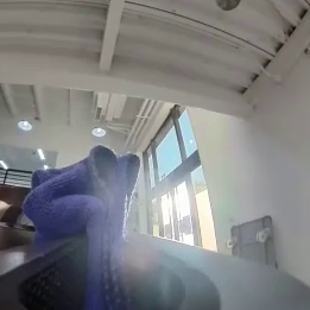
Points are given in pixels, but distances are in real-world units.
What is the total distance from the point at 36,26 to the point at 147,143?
17.451 ft

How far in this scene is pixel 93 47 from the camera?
1524 mm

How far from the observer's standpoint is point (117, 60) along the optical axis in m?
1.719

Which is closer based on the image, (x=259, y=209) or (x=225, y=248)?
(x=259, y=209)

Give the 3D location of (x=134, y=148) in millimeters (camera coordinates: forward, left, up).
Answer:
(6732, 744, 219)

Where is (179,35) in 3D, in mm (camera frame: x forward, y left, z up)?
(1607, -300, 1172)

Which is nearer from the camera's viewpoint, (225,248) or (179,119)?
(225,248)

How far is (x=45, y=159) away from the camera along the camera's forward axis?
514.7 cm

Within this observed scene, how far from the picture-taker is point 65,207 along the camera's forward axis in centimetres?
9.1

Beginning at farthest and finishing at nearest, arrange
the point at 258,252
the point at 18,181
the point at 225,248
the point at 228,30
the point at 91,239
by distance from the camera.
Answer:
the point at 18,181 > the point at 225,248 > the point at 258,252 > the point at 228,30 > the point at 91,239

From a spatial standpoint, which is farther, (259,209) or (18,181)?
(18,181)

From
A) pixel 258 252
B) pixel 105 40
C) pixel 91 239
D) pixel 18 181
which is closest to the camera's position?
pixel 91 239

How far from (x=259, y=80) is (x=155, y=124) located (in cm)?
372.0

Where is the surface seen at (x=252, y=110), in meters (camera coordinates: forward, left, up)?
(2.356, -1.326, 0.563)

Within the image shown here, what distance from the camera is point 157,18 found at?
56.04 inches

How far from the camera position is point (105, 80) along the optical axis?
1.609 m

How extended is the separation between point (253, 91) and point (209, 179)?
1.562 m

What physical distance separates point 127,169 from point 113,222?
0.107ft

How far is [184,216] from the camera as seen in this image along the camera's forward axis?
4380mm

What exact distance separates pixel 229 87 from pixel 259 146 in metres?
0.848

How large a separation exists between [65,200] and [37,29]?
193.3 cm

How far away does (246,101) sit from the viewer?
96.48 inches

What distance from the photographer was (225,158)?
282.9 cm
